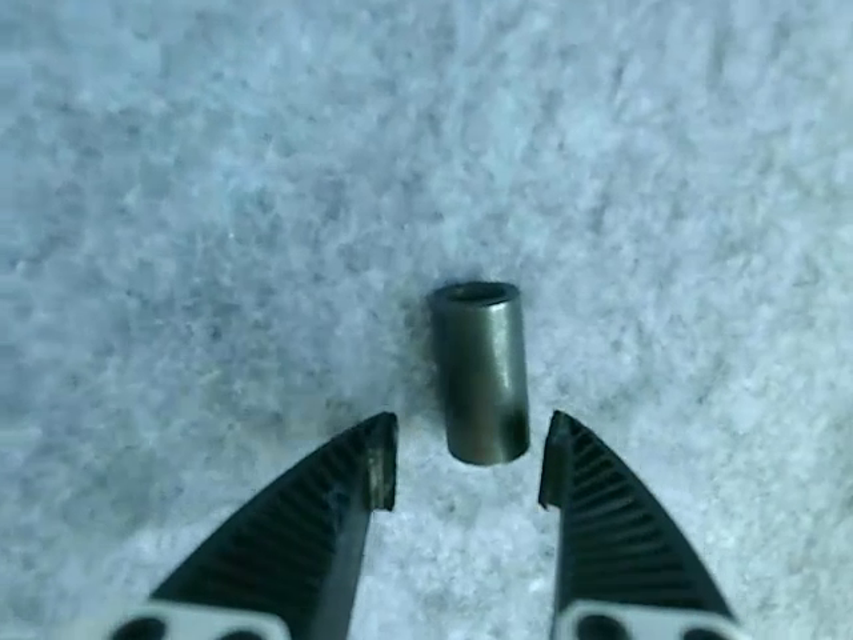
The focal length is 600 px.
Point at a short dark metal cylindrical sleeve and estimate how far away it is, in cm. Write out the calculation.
Pixel: (477, 326)
Opposite edges: (474, 283), (490, 464)
Apparent span = √((490 − 474)² + (464 − 283)²) = 182 px
True span ≈ 3.7 cm
Depth = focal length × true span / apparent span = 600 × 3.7 / 182 = 12.2 cm
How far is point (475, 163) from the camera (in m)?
0.119
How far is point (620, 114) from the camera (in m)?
0.127
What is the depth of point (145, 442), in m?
0.113
